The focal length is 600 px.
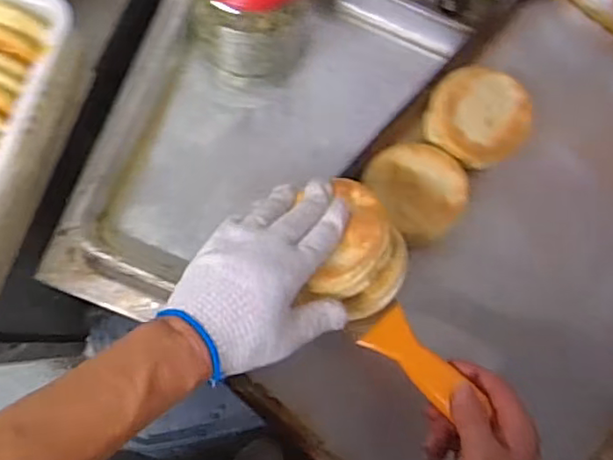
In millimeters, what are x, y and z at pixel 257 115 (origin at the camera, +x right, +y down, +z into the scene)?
(-60, -136, 724)

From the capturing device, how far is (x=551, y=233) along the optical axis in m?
0.680

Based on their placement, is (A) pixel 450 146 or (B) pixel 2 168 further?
(A) pixel 450 146

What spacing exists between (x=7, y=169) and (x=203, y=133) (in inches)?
9.27

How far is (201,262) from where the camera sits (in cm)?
47.1

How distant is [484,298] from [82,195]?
0.454 m

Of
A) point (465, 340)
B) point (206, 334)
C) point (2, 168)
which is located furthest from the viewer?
point (465, 340)

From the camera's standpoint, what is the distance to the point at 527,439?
474mm

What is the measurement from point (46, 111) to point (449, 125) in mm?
409

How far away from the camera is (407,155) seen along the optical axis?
64.0 centimetres

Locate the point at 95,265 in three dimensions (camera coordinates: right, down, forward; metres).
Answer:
(-0.237, 0.040, 0.656)

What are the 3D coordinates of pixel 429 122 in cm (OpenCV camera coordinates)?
(13.1, -11.4, 66.1)

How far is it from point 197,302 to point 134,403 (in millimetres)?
90

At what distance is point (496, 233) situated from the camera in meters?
0.669

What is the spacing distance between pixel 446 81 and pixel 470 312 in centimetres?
25.1

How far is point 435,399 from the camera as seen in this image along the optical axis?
51.4 cm

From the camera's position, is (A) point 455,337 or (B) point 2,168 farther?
(A) point 455,337

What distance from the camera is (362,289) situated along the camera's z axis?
51.5 centimetres

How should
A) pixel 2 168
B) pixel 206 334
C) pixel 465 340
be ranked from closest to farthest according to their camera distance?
pixel 206 334
pixel 2 168
pixel 465 340

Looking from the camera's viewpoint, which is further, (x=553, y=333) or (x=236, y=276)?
(x=553, y=333)

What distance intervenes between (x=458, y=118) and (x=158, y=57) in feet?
1.118

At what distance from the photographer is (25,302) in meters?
0.967

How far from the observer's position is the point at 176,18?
2.266ft
